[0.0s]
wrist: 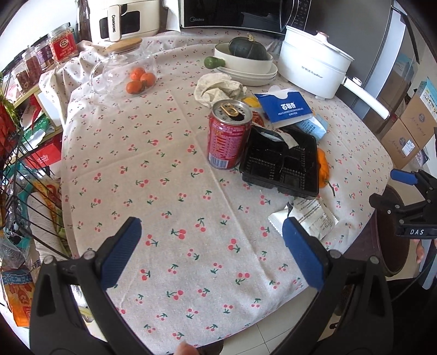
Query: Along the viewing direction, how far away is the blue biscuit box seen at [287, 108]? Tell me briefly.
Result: Roughly 23 cm.
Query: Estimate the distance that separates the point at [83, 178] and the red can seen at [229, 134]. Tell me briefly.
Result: Best guess: 23 cm.
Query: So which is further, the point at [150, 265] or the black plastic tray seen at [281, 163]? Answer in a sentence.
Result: The more distant is the black plastic tray seen at [281, 163].
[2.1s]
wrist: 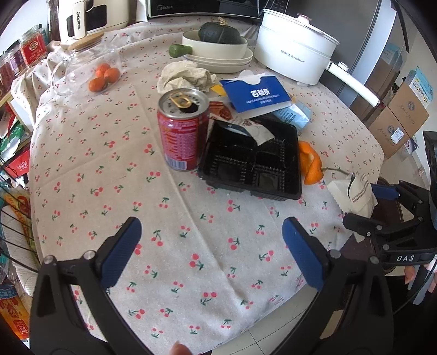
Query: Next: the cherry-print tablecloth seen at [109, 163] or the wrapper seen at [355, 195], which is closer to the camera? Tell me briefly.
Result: The wrapper is nearer.
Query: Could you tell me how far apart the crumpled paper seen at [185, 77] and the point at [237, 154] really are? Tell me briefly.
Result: ~16 cm
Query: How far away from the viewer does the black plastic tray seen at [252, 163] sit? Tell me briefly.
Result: The depth is 20 cm.
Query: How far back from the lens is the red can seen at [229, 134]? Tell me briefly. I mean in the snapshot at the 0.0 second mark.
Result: Depth: 18 cm.
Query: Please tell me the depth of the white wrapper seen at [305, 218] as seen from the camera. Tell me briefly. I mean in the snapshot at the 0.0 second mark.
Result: Roughly 18 cm from the viewpoint.
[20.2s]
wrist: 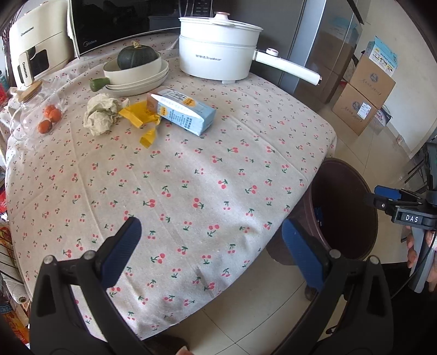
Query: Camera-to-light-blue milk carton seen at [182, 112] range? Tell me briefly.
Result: It's about 26 cm away.
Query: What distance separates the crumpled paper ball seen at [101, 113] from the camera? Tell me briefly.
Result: About 26 cm.
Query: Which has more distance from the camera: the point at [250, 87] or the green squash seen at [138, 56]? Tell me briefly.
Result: The more distant is the point at [250, 87].
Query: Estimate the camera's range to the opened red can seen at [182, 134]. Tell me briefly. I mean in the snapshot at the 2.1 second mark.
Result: Depth: 15 cm.
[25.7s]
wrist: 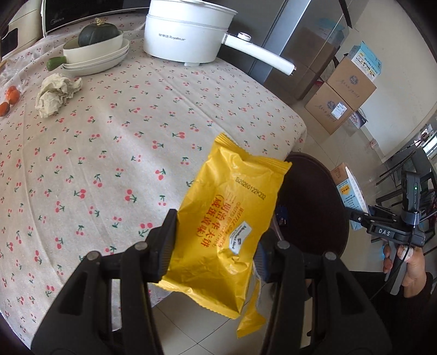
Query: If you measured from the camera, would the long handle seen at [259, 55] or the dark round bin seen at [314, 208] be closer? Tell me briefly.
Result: The long handle is closer.
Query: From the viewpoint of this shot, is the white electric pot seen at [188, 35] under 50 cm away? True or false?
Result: true
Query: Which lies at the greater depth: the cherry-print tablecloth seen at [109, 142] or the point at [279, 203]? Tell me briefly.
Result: It would be the point at [279, 203].
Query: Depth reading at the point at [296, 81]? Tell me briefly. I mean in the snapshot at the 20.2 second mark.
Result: About 48 cm.
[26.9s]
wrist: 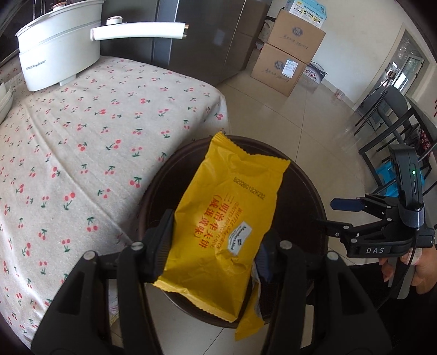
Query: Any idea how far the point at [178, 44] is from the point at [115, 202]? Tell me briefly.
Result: Somewhere around 44 cm.
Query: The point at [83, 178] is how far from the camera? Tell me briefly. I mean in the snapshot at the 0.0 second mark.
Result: The depth is 21 cm.
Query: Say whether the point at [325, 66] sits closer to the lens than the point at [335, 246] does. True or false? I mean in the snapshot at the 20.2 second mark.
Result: false
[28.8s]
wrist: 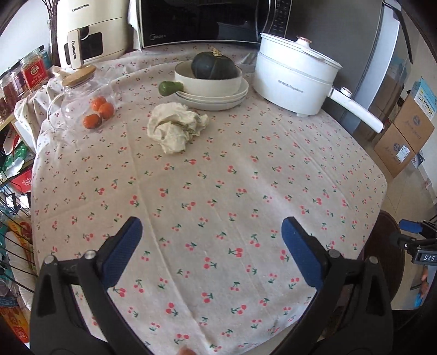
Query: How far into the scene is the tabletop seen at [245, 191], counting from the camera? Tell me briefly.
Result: Maybe 24 cm.
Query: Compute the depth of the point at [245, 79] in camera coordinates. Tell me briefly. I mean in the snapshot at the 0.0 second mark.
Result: It's about 33 cm away.
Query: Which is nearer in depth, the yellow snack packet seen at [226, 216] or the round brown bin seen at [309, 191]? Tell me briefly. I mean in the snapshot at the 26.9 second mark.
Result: The yellow snack packet is closest.
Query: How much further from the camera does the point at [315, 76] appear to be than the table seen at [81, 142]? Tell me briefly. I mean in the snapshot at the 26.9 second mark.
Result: The point at [315, 76] is farther by 149 cm.
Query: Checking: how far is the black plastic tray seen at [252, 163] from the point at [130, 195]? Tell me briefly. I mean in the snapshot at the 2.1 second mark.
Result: 15 cm
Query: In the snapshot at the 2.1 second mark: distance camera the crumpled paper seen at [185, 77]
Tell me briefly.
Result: 25 cm or so.
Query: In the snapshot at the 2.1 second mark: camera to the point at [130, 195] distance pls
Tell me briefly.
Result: It's roughly 18 cm from the lens.
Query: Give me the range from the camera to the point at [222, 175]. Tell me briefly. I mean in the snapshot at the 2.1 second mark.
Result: 20 cm, roughly.
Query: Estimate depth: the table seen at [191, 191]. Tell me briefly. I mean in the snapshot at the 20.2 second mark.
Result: Maybe 23 cm.
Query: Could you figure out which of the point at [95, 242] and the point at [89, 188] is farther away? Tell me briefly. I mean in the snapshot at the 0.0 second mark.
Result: The point at [89, 188], I'd say.
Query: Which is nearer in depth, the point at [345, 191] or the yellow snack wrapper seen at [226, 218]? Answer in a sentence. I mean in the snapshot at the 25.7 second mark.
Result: It looks like the yellow snack wrapper seen at [226, 218] is nearer.
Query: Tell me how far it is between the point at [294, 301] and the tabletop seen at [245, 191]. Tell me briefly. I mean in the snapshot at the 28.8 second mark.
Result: Estimated: 17 cm.
